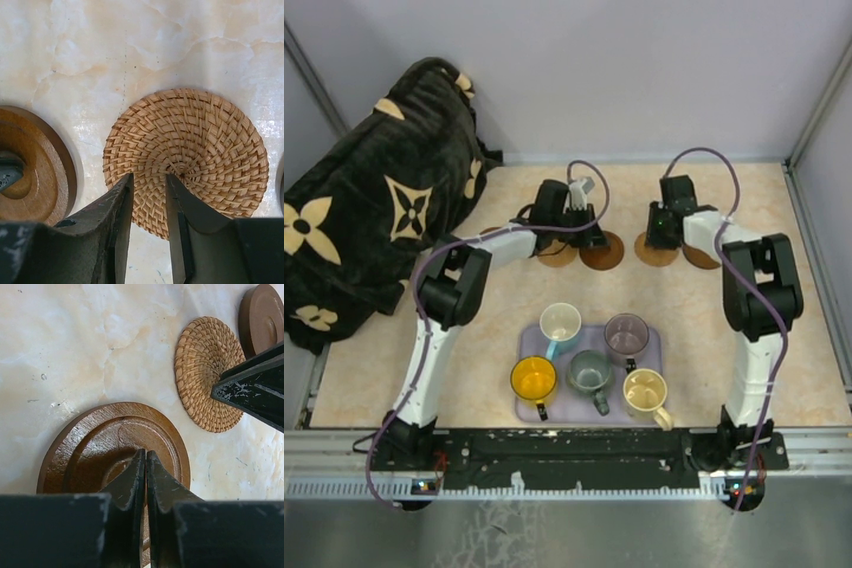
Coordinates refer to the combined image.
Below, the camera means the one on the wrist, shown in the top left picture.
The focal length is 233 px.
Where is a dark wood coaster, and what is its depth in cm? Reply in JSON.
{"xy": [31, 160], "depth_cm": 17.1}
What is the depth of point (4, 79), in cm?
16.7
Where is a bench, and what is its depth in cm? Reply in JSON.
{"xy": [144, 47], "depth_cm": 13.9}
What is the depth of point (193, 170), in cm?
14.9
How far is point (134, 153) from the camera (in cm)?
15.5
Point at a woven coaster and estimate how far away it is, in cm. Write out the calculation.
Location: (187, 160)
Edge pixels: (105, 181), (261, 138)
Size in pixels = √((261 - 105)² + (181 - 138)²) = 162 px
Actual size ≈ 10.6 cm
Depth = focal length × actual size / size in pixels = 233 × 10.6 / 162 = 15.2 cm
